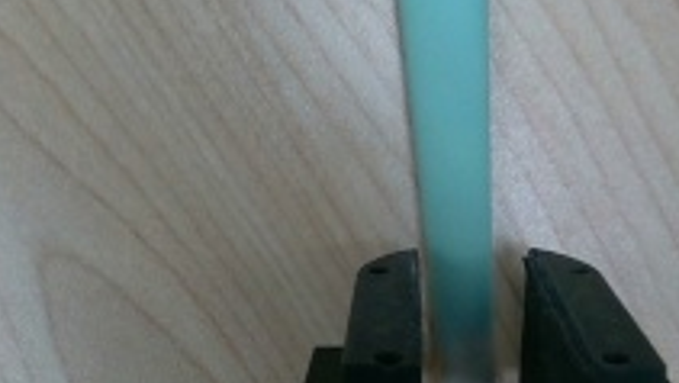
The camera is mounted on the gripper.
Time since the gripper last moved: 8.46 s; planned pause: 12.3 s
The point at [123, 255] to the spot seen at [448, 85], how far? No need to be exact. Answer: around 58 mm
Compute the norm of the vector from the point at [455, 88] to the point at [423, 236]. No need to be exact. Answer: around 22 mm
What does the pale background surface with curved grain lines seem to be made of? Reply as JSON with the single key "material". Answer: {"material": "wood or wood-look laminate"}
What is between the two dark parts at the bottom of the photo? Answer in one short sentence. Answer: A long, smooth teal strip is between them.
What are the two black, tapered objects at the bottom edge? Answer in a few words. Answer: The gripper's fingers
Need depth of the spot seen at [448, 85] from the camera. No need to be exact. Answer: around 101 mm
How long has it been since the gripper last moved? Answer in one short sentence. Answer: It has been 8.46 s since the gripper last moved.
